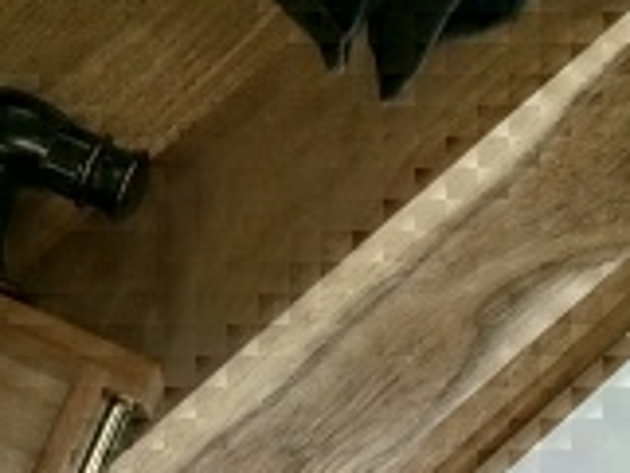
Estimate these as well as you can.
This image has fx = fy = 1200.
<question>Need to know the nearer one: point x=322, y=295 or point x=37, y=111.</question>
<answer>point x=37, y=111</answer>
<question>Now find how far point x=322, y=295 is from the dark serving tray @ x=502, y=314. Report lengths in cm.</question>
<answer>6.3</answer>
<question>How far off is the dark serving tray @ x=502, y=314 from whoever took this picture, in cm?</question>
<answer>43.7</answer>
